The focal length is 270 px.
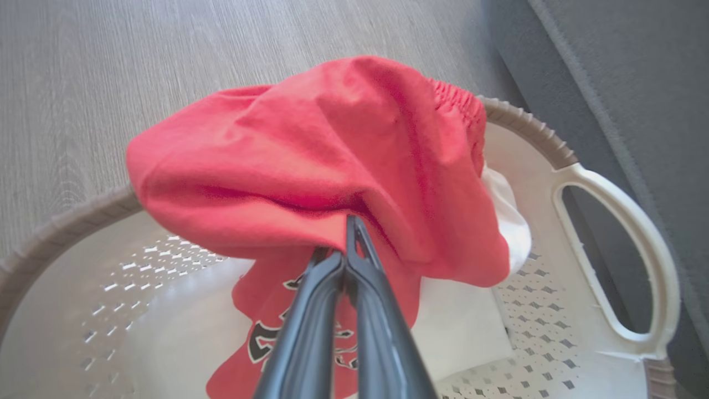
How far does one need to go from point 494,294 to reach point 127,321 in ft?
0.86

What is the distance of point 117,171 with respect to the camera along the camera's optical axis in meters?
0.27

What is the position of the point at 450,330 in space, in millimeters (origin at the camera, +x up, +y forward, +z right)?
(-123, 237, 87)

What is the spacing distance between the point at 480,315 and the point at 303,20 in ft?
1.32

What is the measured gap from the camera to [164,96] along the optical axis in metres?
0.30

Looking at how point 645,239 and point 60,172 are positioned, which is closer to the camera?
point 645,239

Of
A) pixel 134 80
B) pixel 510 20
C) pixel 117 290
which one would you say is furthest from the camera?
pixel 134 80

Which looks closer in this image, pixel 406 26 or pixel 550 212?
pixel 550 212

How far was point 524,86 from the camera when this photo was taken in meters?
0.27

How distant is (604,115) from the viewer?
0.680 ft

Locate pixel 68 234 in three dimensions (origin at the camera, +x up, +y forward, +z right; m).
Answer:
(-0.017, 0.104, -0.114)

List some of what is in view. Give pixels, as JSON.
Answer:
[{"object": "basket", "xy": [637, 238]}, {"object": "red clothing", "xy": [333, 150]}]

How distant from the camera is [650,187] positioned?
7.63 inches

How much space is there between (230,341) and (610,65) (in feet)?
1.15

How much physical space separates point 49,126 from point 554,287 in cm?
47.4

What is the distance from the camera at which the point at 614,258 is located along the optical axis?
24.0 cm

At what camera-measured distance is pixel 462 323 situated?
0.24m

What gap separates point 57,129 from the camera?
266 millimetres
